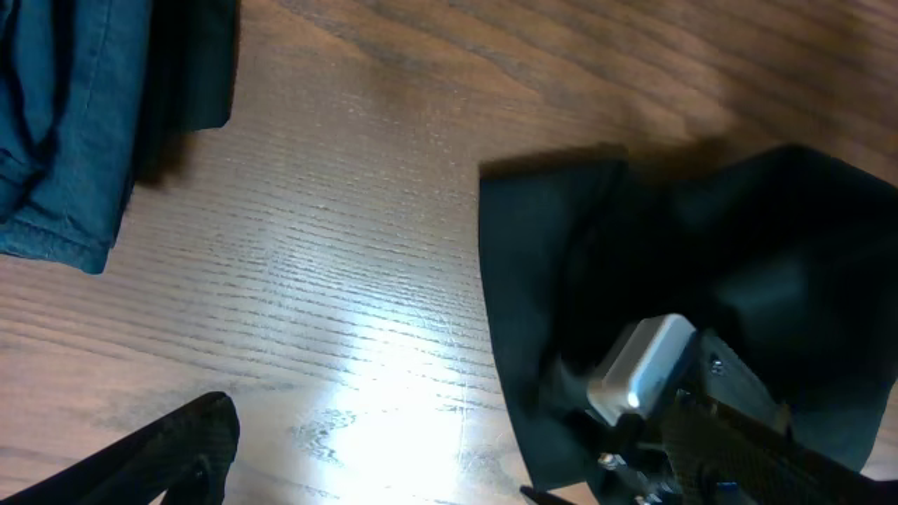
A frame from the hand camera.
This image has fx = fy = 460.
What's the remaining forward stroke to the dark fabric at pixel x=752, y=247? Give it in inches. About 5.6 inches
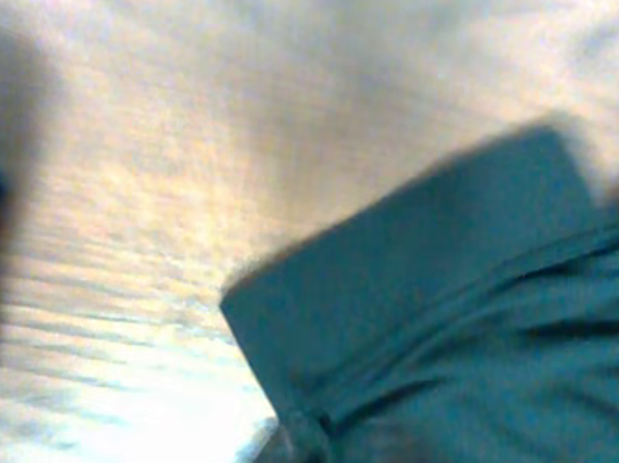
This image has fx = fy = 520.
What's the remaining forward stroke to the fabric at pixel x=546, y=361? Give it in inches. About 6.2 inches
